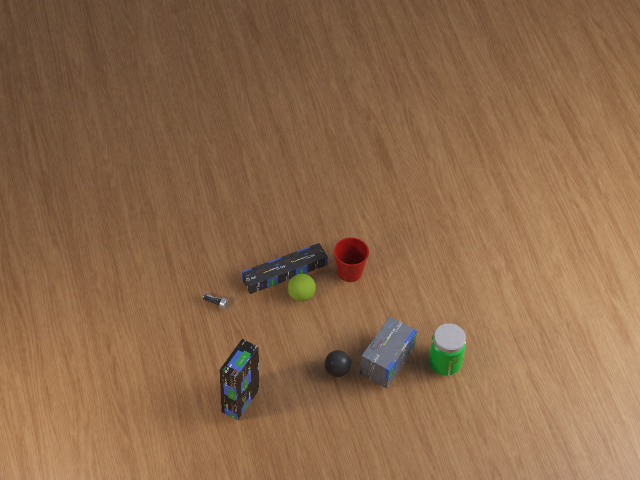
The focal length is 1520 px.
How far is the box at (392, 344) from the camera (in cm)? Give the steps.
Real size ≈ 13.7 cm
Opposite edges: (369, 378), (406, 325)
Size in the image = sqrt((406 - 369)^2 + (378 - 325)^2) = 65 px
Depth = focal length * real size / size in the image = 1520 * 13.7 / 65 = 320.4 cm
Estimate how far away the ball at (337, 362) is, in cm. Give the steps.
Real size ≈ 5.4 cm
Opposite edges: (337, 350), (337, 376)
Size in the image = 376 - 350 = 26 px
Depth = focal length * real size / size in the image = 1520 * 5.4 / 26 = 315.7 cm
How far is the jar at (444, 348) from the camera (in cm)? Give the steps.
Real size ≈ 7.0 cm
Opposite edges: (430, 346), (463, 352)
Size in the image = sqrt((463 - 430)^2 + (352 - 346)^2) = 34 px
Depth = focal length * real size / size in the image = 1520 * 7.0 / 34 = 312.9 cm
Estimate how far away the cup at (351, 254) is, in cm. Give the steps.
Real size ≈ 9.7 cm
Opposite edges: (351, 237), (351, 281)
Size in the image = 281 - 237 = 44 px
Depth = focal length * real size / size in the image = 1520 * 9.7 / 44 = 335.1 cm
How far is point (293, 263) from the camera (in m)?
3.35
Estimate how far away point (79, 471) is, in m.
3.06
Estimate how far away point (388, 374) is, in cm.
315.3
